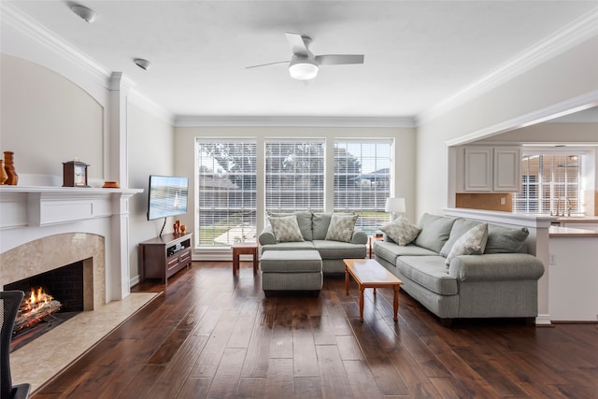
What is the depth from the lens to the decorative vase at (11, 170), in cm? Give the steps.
Opposite edges: (9, 151), (11, 185)
Actual span across the view ≈ 26.2 cm
Apparent span = √((11 - 9)² + (185 - 151)²) = 34 px
Focal length ≈ 290 px
Distance from the camera = focal length × actual span / apparent span = 290 × 26.2 / 34 = 223.5 cm
